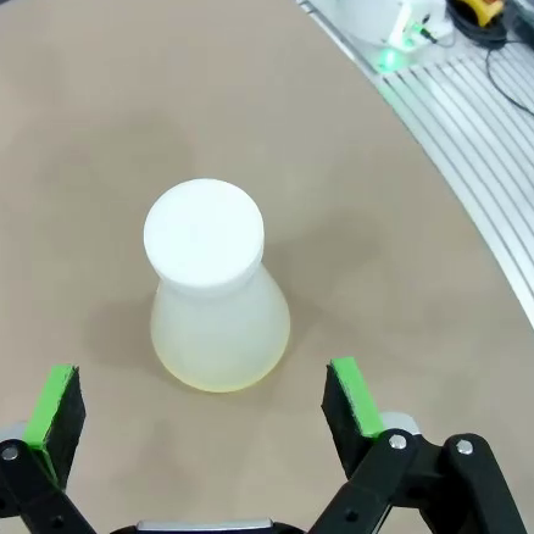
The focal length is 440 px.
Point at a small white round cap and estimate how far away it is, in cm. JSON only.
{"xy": [202, 226], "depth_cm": 18.2}
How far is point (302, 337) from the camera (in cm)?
32.8
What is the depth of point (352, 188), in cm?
37.9
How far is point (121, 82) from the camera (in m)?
0.455
